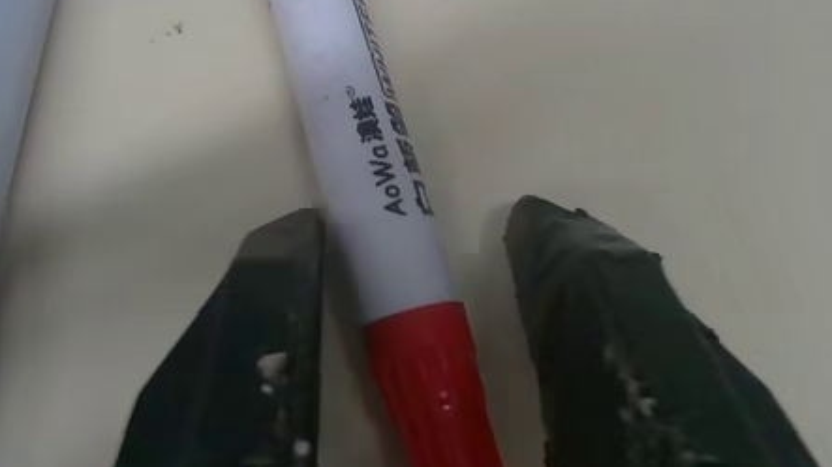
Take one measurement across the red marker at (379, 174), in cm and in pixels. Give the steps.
Physical size ≈ 1.3 cm
Endpoints: (323, 191), (417, 164)
Apparent size = √((417 - 323)² + (191 - 164)²) = 98 px
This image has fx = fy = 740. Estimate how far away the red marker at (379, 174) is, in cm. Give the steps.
Depth = focal length × physical size / apparent size = 740 × 1.3 / 98 = 9.8 cm
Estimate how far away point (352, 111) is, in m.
0.104
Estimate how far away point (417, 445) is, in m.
0.089
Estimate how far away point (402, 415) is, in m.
0.091
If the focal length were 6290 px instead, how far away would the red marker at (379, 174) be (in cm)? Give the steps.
Depth = focal length × physical size / apparent size = 6290 × 1.3 / 98 = 83.4 cm
